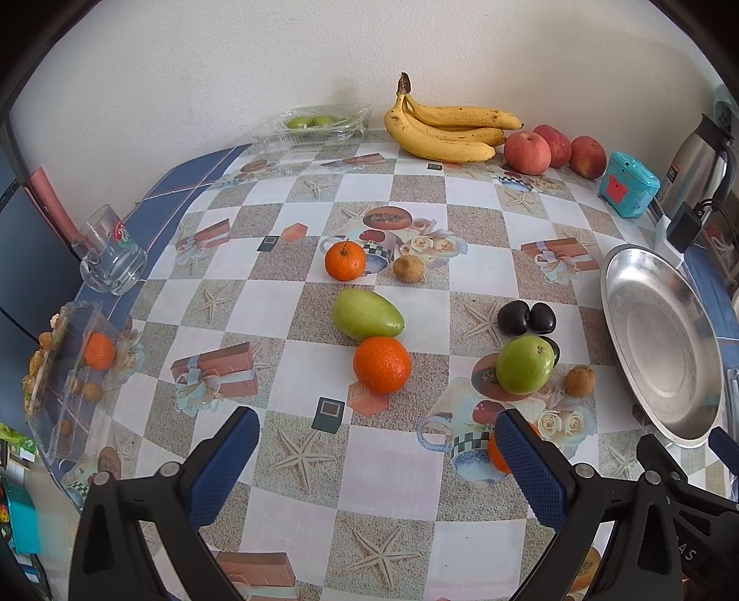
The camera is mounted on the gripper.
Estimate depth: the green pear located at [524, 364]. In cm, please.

15.8 cm

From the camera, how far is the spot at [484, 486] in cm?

16.0 cm

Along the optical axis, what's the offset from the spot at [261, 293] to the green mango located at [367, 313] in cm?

-6.1 cm

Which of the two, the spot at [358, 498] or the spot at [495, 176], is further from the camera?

The spot at [495, 176]

